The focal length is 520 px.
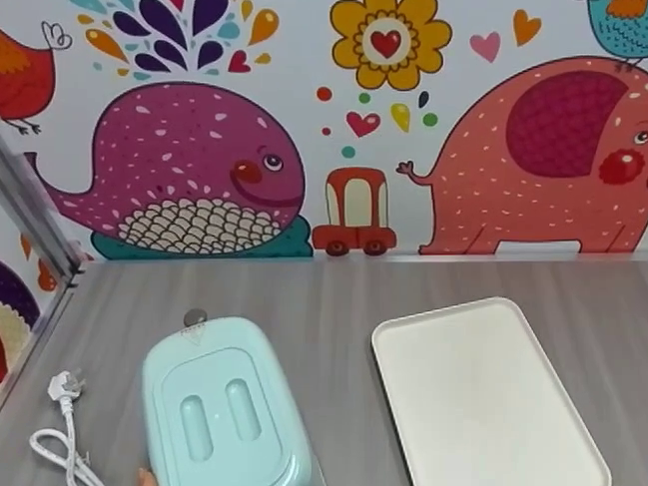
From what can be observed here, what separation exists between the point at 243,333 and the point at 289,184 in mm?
305

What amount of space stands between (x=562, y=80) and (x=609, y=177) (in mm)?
183

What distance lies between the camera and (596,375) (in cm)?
63.5

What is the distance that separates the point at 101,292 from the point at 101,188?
6.04 inches

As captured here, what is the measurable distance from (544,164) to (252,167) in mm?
422

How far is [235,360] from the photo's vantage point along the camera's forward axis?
0.53 m

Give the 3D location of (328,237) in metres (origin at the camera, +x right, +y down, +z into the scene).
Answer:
(0.010, -0.009, 0.859)

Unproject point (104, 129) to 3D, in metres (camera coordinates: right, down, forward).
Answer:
(-0.287, -0.149, 0.765)

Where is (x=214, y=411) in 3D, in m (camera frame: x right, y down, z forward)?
(-0.099, 0.154, 0.488)

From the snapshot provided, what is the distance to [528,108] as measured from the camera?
0.67m

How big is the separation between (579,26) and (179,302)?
657 millimetres

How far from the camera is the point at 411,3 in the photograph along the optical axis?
606 millimetres

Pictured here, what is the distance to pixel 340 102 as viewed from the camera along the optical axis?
69.9 cm

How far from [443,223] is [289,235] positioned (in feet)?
0.82

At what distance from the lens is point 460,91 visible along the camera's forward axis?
26.26 inches

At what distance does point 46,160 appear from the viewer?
80.8cm

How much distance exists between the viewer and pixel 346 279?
812mm

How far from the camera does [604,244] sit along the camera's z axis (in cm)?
81.4
